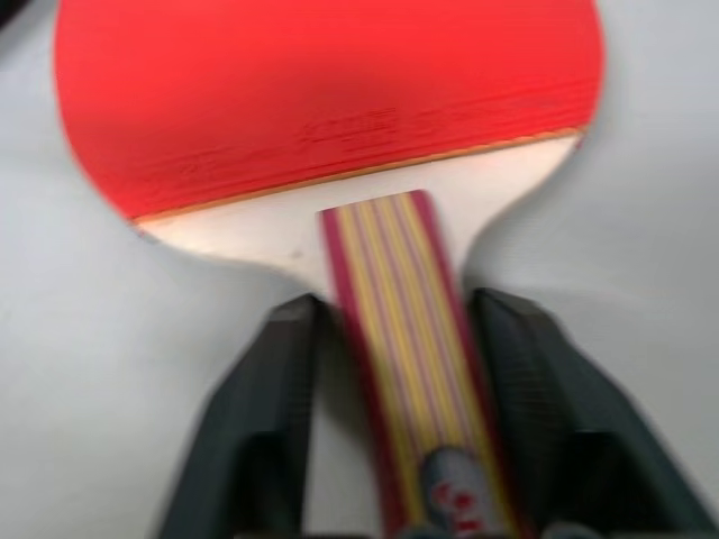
In this picture, how far from the camera is point (466, 466), in metres?
0.073

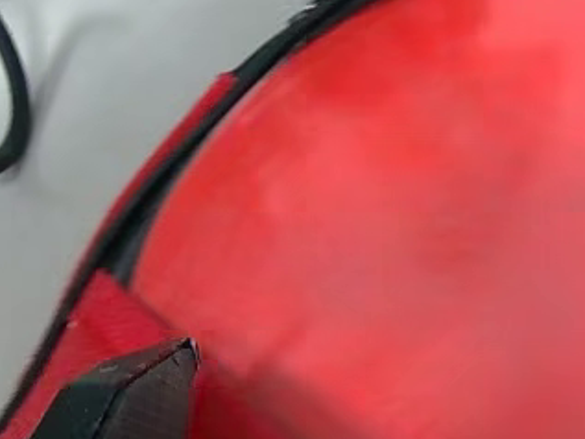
In this picture, how far from the camera is point (364, 205), in metres?
0.124

